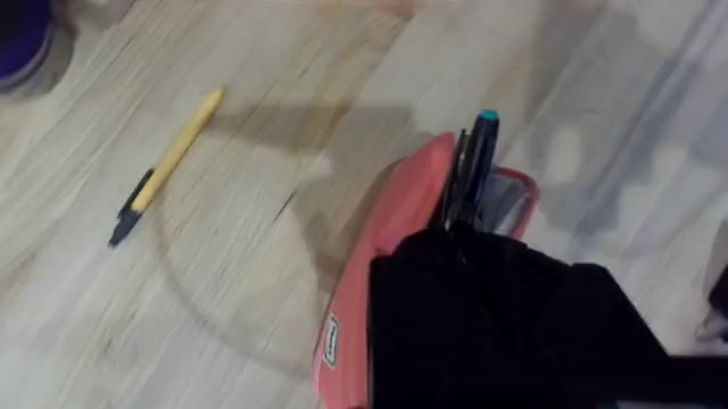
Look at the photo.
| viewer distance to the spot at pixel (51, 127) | 31.7 centimetres. |
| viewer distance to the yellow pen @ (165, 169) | 32.3 centimetres. |
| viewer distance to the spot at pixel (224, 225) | 33.6 centimetres. |
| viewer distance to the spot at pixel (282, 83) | 33.8 centimetres. |
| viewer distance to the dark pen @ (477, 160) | 18.8 centimetres. |
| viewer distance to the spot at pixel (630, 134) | 37.9 centimetres. |
